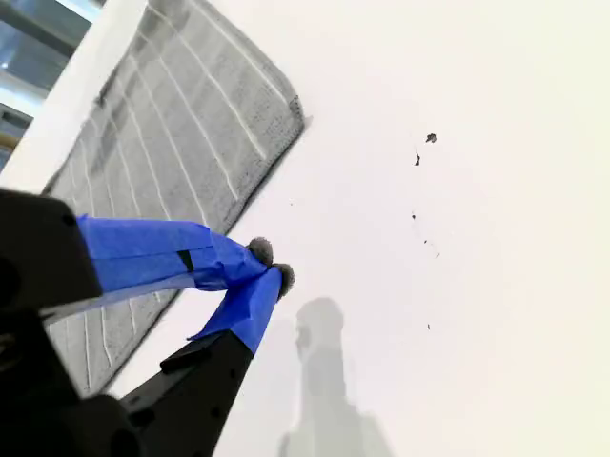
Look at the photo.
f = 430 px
pixel of the towel: x=181, y=133
pixel x=206, y=16 / pixel x=350, y=105 distance: 0.195 meters
